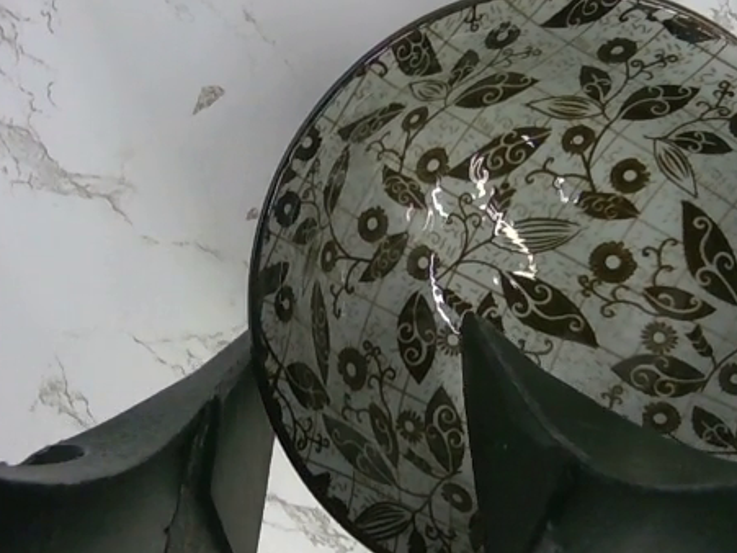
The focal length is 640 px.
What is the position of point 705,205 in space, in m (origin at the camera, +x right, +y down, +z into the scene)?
(0.073, -0.015, 0.137)

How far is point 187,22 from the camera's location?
0.192 meters

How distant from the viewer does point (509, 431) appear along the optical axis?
0.094 meters

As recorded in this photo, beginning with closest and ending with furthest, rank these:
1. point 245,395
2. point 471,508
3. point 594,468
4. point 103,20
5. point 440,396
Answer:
point 594,468
point 245,395
point 471,508
point 440,396
point 103,20

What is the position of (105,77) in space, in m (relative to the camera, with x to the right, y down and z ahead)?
(-0.082, -0.062, 0.197)

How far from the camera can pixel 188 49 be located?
7.60 inches

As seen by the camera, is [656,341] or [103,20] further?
[103,20]

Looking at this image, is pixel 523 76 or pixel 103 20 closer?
pixel 523 76

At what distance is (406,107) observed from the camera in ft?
0.444

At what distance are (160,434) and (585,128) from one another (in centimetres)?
11.1

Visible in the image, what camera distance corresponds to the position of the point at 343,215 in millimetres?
143

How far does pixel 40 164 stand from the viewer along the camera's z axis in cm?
20.4

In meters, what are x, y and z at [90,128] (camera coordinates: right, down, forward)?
(-0.087, -0.047, 0.201)

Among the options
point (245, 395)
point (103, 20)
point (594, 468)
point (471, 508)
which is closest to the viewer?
point (594, 468)

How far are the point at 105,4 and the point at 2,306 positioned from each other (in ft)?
0.343

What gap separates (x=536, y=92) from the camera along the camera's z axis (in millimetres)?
139

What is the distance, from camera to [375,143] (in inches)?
5.52

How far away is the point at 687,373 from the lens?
141 mm

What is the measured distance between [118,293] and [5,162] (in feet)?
0.181

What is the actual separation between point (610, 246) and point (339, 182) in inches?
2.69

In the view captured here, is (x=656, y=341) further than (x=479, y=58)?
Yes

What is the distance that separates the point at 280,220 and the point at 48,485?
7.7 centimetres

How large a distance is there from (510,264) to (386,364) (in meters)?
0.041
